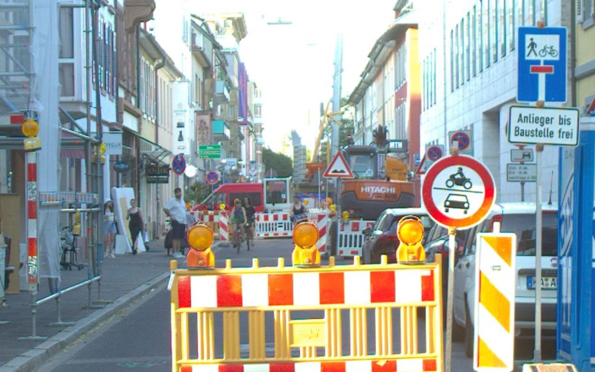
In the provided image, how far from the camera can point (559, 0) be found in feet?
166

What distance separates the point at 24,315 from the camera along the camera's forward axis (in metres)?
27.2

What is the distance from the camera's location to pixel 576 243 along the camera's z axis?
18.3 metres

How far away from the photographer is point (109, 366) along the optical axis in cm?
2036

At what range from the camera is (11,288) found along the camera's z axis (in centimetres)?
2853

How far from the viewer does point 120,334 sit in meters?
25.3

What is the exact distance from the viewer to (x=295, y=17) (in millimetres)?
68240

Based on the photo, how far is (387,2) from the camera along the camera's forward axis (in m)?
17.0
